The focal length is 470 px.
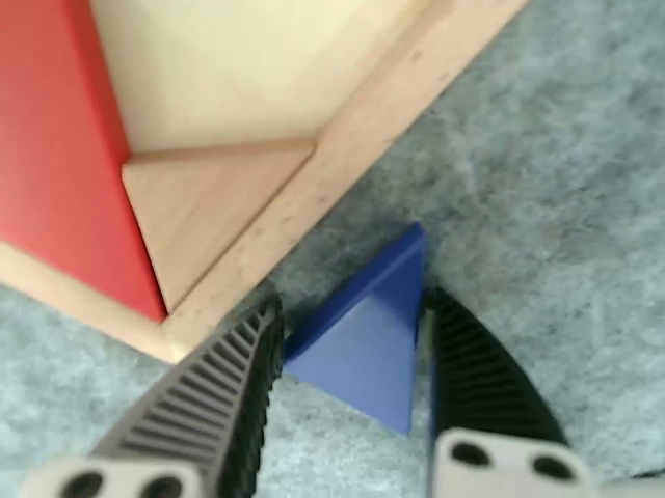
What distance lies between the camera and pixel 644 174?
0.351ft

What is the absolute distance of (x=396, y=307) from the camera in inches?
4.29

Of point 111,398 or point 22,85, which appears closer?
point 22,85

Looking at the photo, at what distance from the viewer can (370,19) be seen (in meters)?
0.081

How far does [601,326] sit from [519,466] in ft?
0.260

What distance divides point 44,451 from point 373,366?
9.8 cm

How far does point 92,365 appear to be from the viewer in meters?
0.120

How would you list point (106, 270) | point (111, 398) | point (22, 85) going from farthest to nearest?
point (111, 398)
point (106, 270)
point (22, 85)

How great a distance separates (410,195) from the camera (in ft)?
0.339

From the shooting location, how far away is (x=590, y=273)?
12.1cm

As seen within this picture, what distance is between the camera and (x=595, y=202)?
109mm

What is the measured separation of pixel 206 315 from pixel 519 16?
0.086 metres

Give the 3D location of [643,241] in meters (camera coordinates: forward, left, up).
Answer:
(0.117, -0.079, 0.001)

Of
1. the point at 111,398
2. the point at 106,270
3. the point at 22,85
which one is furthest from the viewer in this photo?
the point at 111,398

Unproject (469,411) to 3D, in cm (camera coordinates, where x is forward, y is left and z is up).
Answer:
(8.4, -2.6, -3.0)

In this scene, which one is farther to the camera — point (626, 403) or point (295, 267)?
point (626, 403)

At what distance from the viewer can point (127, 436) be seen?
8.0cm

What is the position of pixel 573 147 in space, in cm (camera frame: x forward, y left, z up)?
(10.1, -5.4, 2.1)

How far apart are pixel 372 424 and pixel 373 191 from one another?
7.9 cm

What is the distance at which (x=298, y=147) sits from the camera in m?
0.088

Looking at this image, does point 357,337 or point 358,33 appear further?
point 357,337

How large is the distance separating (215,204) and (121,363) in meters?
0.057

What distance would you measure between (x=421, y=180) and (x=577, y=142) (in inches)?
1.33
